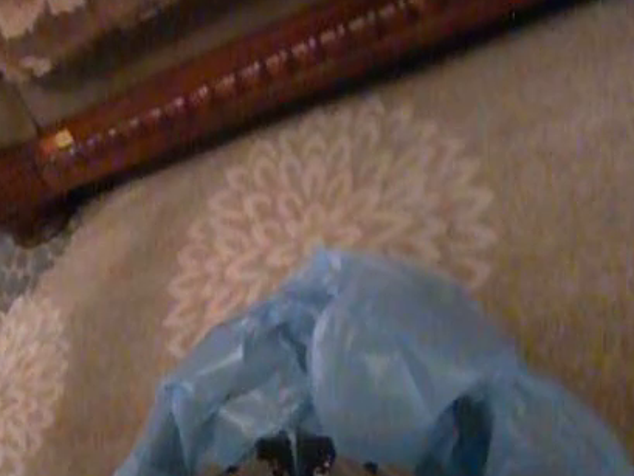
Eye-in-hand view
When the point at (x=237, y=100) and the garbage bag seen at (x=410, y=371) are compared by camera distance, the farther is the point at (x=237, y=100).
Of the point at (x=219, y=19) and the point at (x=606, y=317), the camera is farther from the point at (x=219, y=19).
When the point at (x=335, y=44) and the point at (x=124, y=244) are compared by distance to the camera, the closer is the point at (x=335, y=44).
The Euclidean distance from the garbage bag seen at (x=410, y=371) to the point at (x=219, y=19) measures 0.539 meters.
The camera sees the point at (x=431, y=127) at a depth of 0.731 meters.
From the lens, the point at (x=27, y=199) is about 0.815 meters away.
